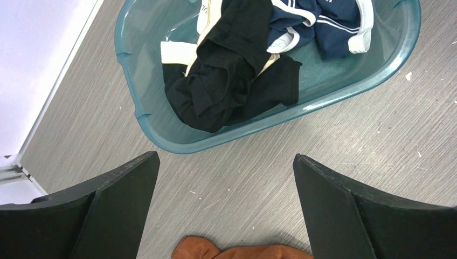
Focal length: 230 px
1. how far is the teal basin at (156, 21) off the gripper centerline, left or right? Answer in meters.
left 0.114
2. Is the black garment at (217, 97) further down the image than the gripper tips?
no
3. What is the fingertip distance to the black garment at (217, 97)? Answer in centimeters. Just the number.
14.0
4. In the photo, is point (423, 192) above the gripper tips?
no
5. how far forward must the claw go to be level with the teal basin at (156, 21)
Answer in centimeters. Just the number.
29.6
